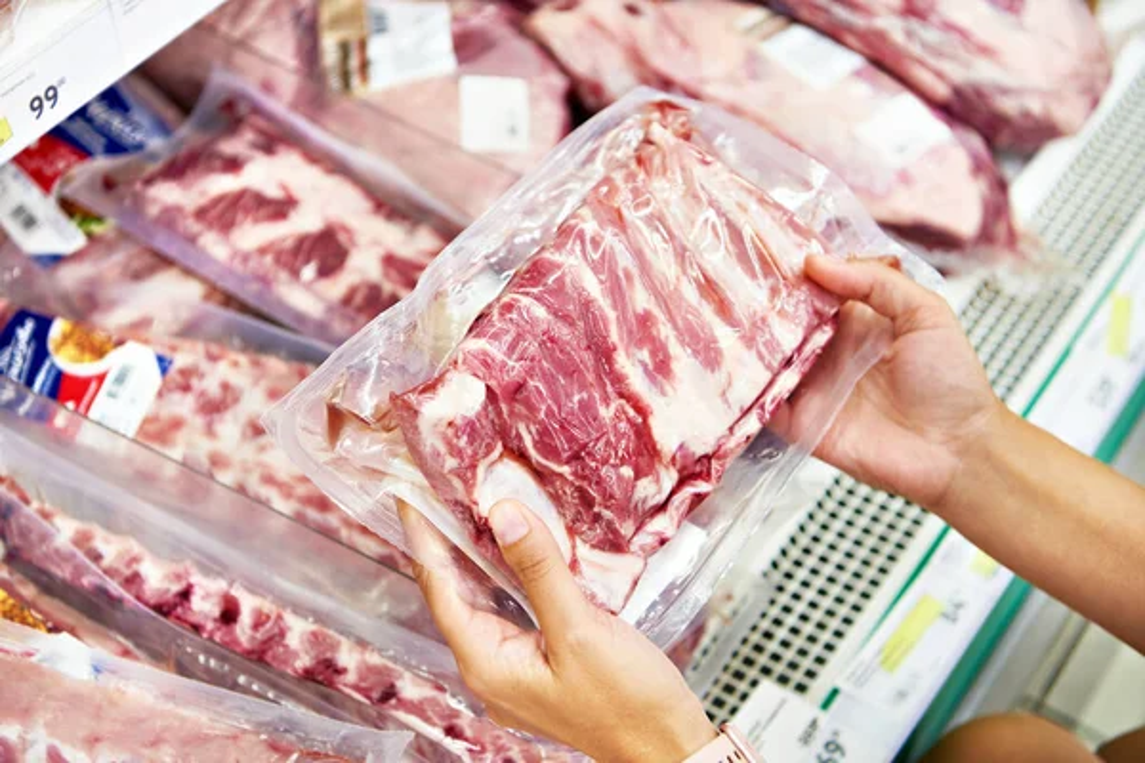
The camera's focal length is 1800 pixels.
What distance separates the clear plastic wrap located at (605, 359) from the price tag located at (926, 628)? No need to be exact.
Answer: about 309 mm
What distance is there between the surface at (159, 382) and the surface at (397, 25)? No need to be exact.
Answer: about 333 mm
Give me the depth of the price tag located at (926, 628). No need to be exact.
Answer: about 1032 mm
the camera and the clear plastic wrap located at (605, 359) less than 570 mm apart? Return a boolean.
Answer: false
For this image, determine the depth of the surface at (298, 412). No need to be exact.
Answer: about 835 mm
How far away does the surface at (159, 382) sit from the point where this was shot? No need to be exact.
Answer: about 984 mm
